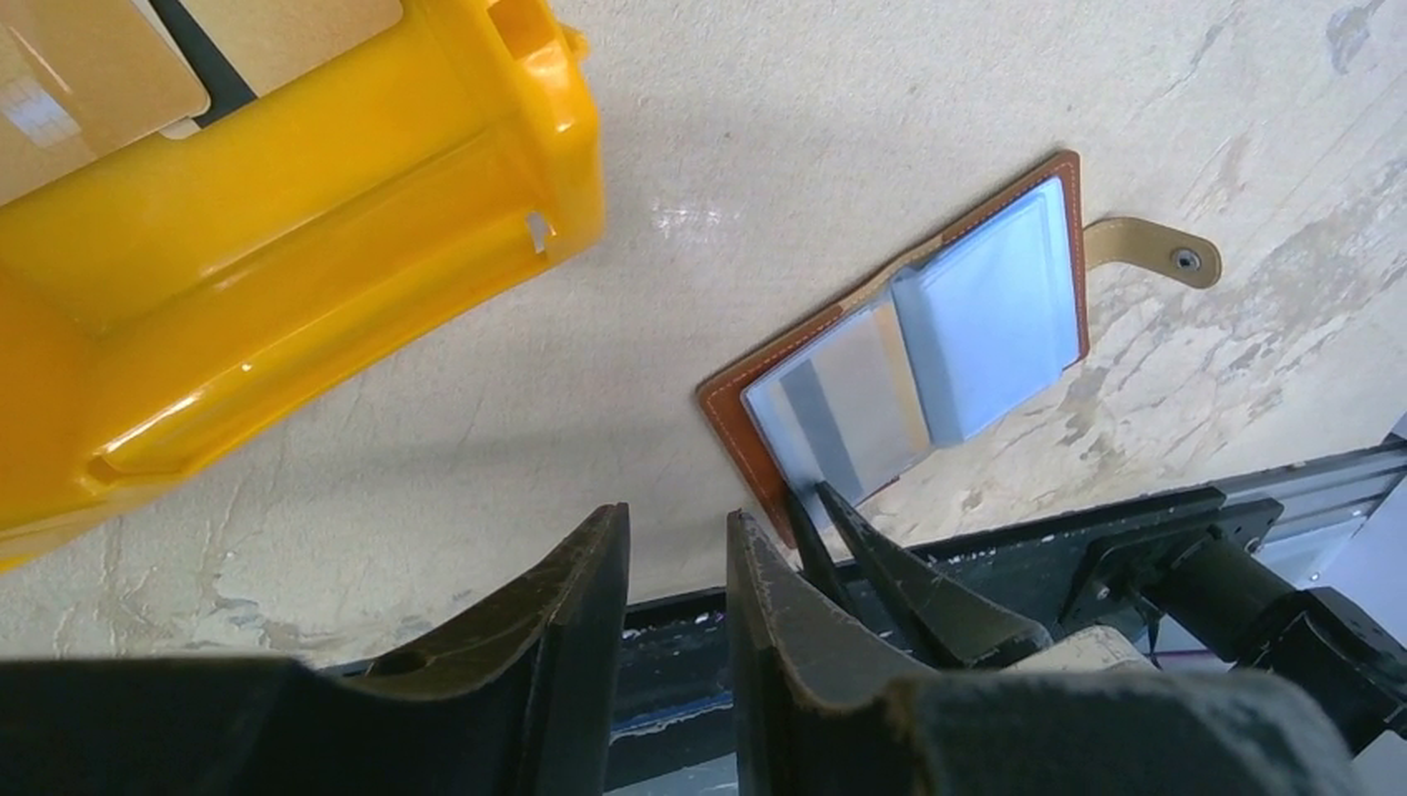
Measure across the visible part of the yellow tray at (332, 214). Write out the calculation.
True size ≈ 5.9 cm
Edges: (202, 131), (333, 386)
Size in the image = √((333 − 202)² + (386 − 131)²) = 287 px
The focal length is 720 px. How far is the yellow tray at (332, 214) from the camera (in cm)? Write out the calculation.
Depth = focal length × true size ÷ size in the image = 720 × 5.9 ÷ 287 = 14.8 cm
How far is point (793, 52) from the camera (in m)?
0.19
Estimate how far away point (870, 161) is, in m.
0.22
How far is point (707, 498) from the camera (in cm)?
27.4
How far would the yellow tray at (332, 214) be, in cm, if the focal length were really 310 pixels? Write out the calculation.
Depth = focal length × true size ÷ size in the image = 310 × 5.9 ÷ 287 = 6.4 cm
